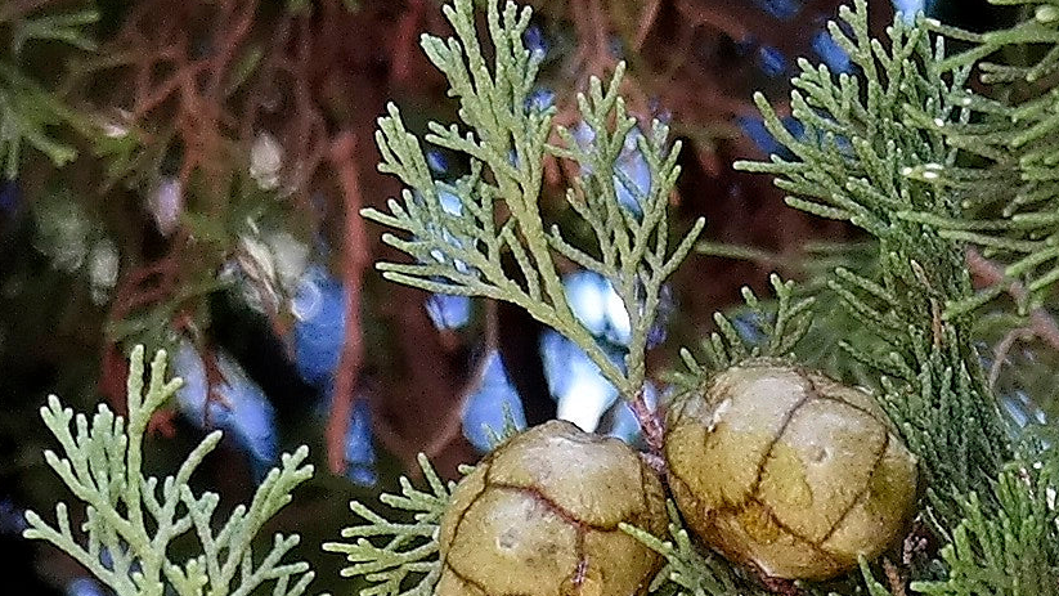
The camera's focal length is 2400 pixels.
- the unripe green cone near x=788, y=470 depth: 0.283 m.
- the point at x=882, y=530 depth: 0.289 m.
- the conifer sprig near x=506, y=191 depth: 0.302 m.
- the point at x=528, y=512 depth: 0.287 m.
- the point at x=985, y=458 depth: 0.311 m.
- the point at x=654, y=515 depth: 0.294 m.
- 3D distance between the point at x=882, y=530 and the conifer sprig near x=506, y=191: 0.064 m.
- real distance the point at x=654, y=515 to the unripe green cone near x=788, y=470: 0.020 m.
